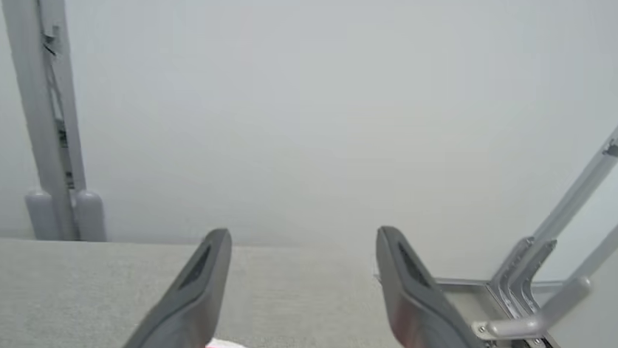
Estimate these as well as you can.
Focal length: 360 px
Could you estimate how far the spot at (271, 267) is from the camera? Reply in plain English. Around 415 millimeters.
If I'm looking through this camera, how far away is the spot at (255, 287)? Reply in plain English. Estimated at 380 millimeters.
From the camera's point of view, is the spot at (0, 333) more than 200 millimeters away? Write 1 for yes and 0 for no. 1
Is it the spot at (313, 266) or the spot at (245, 321) that's closer to the camera? Reply in plain English. Pretty sure it's the spot at (245, 321).
Given 100 millimeters, is the spot at (97, 268) nearer the camera than that? Write 1 for yes and 0 for no. 0
